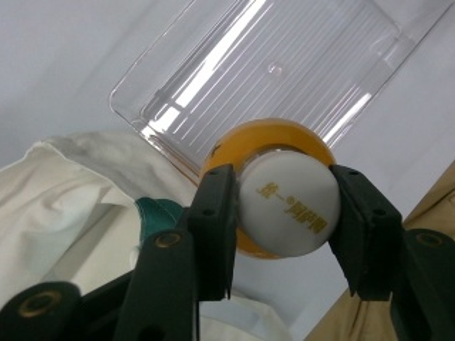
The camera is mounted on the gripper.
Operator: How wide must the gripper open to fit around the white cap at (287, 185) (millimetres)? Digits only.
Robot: 30
